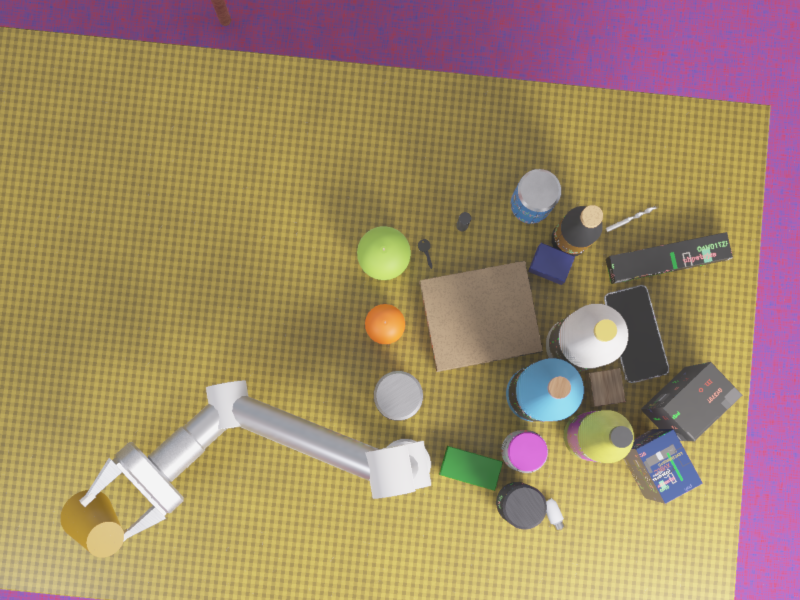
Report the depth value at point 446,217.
2.10m
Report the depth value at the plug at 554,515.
2.04m
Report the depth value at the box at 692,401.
1.91m
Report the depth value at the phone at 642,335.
2.08m
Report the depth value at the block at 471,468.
2.03m
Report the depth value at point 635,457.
1.96m
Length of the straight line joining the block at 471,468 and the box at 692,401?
0.36m
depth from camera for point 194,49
2.13m
